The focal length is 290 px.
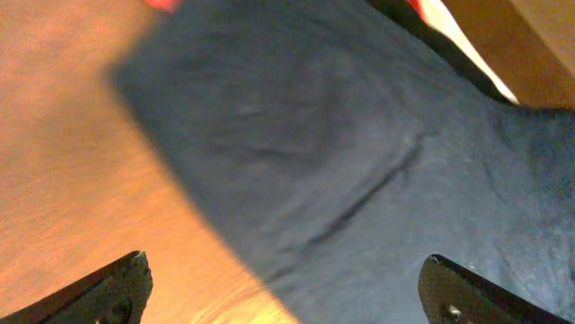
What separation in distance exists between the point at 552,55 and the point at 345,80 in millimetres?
264

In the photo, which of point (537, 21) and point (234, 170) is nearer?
point (234, 170)

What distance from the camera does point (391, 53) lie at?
0.941 ft

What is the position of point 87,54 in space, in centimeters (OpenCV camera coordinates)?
(-20.4, -11.0, 29.8)

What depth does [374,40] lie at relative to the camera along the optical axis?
0.939 ft

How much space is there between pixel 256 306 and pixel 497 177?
287 millimetres

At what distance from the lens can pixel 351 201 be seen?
0.30m

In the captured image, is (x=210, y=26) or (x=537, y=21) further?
(x=537, y=21)

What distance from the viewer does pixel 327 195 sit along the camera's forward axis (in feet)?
0.97

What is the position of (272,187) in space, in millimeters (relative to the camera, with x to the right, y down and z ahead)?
(-12, 27, 292)

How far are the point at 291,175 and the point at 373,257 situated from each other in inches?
4.80

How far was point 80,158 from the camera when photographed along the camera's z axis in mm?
292

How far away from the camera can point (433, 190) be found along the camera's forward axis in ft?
1.00

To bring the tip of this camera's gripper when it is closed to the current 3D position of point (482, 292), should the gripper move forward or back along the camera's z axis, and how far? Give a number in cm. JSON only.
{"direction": "back", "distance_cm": 2.8}

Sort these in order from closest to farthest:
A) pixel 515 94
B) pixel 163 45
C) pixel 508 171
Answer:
pixel 163 45, pixel 508 171, pixel 515 94

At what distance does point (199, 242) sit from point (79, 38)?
0.803ft

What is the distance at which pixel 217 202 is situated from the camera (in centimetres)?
29.0

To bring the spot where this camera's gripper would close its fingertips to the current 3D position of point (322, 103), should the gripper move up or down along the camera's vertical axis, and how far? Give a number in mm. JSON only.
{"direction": "up", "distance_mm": 91}

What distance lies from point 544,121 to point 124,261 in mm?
391

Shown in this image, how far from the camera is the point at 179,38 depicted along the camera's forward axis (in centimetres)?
28.1

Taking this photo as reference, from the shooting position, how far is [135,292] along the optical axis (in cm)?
8.6

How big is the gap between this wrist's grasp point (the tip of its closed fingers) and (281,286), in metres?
0.22

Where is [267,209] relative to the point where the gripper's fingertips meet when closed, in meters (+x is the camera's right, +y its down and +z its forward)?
(-0.017, 0.014, 0.198)

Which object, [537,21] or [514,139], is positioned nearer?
[514,139]

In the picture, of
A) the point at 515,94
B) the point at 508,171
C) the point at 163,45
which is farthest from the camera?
the point at 515,94

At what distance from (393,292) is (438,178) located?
0.421ft

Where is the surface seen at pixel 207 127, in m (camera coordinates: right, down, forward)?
(-0.076, -0.033, 0.287)
